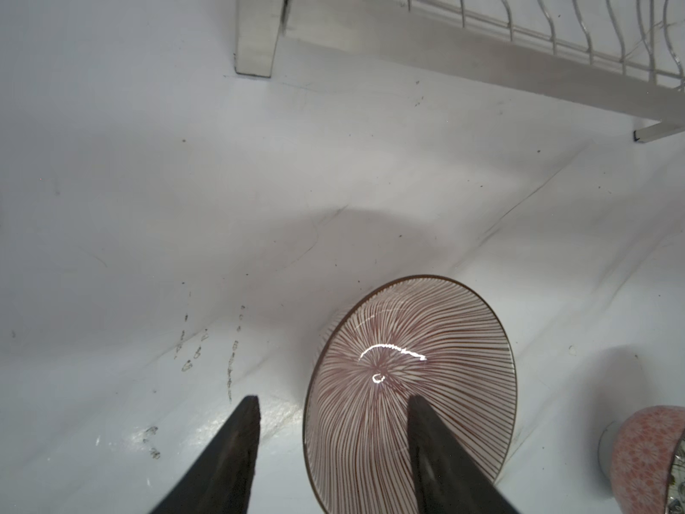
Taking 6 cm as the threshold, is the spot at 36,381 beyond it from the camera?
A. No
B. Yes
B. Yes
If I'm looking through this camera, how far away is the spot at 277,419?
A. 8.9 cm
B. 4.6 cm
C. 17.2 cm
C. 17.2 cm
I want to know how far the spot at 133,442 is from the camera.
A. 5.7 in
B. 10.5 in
A. 5.7 in
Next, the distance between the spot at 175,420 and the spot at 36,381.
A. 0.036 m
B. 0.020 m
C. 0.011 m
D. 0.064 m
D. 0.064 m
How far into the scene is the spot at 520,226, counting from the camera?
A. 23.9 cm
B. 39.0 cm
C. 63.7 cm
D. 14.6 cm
A. 23.9 cm
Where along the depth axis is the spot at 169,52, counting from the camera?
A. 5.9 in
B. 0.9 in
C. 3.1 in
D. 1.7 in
A. 5.9 in
